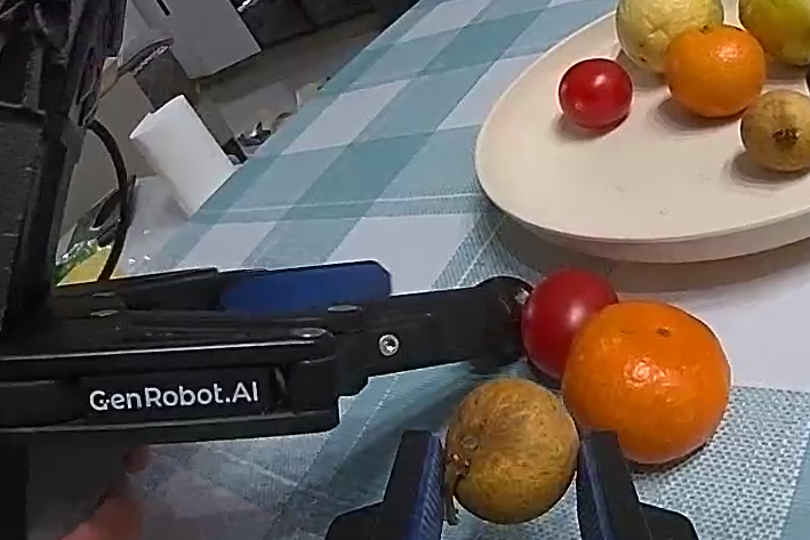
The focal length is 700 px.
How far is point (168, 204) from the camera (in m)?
0.812
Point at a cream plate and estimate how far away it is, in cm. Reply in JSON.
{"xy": [667, 188], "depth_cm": 24.8}
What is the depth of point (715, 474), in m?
0.163
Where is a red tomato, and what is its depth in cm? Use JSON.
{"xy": [566, 296], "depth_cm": 19.4}
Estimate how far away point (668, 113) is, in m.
0.282
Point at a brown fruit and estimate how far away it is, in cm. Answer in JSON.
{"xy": [508, 445], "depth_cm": 12.1}
